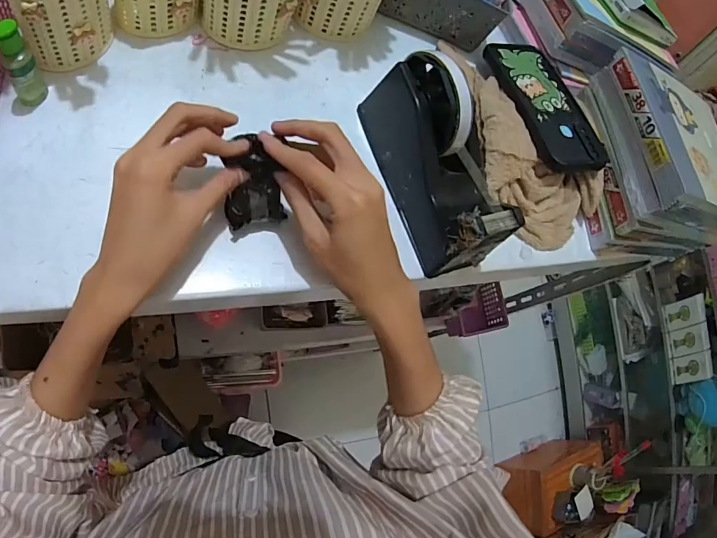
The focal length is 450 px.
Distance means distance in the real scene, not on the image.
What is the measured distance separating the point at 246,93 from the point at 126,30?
0.13 m

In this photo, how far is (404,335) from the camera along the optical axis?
314 mm

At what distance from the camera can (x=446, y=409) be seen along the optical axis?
34.4cm

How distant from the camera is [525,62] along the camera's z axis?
1.408ft

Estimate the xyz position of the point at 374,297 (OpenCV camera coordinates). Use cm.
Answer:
(1.0, 1.8, 29.7)

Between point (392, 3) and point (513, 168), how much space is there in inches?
8.24

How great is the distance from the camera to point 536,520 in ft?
4.12

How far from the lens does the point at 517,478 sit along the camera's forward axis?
1386mm

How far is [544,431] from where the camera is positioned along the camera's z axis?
1626 mm

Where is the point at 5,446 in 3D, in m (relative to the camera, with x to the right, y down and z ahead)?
(-0.224, 0.122, 0.213)

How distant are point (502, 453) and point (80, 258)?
5.413 ft

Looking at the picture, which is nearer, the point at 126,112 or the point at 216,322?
the point at 126,112

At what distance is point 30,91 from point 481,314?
83.8cm

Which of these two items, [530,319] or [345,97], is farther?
[530,319]

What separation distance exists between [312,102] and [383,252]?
163mm

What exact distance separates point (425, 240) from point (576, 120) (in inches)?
8.81

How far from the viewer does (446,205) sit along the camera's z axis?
1.060 feet

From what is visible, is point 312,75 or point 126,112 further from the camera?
point 312,75

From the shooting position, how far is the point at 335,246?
0.923 ft

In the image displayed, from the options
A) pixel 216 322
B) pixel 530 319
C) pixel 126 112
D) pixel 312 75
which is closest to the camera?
pixel 126 112

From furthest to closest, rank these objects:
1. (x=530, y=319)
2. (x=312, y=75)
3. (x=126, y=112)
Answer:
(x=530, y=319) → (x=312, y=75) → (x=126, y=112)

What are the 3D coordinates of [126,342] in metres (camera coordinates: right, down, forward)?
(-0.303, 0.100, 0.537)

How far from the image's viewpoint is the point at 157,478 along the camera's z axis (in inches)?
19.11
